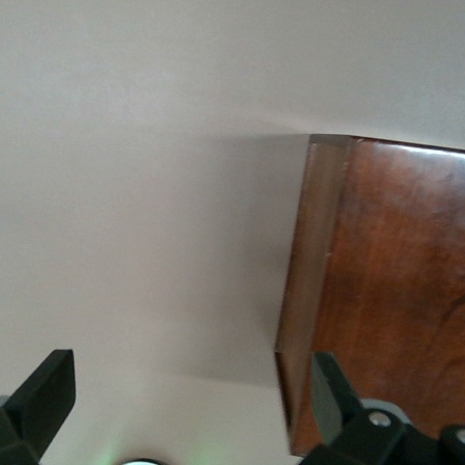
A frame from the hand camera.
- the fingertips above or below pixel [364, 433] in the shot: above
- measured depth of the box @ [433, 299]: 39.0 centimeters
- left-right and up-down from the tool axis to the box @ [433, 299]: 22.0 centimeters to the right; 3.5 centimeters down
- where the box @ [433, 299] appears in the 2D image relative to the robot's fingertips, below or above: above
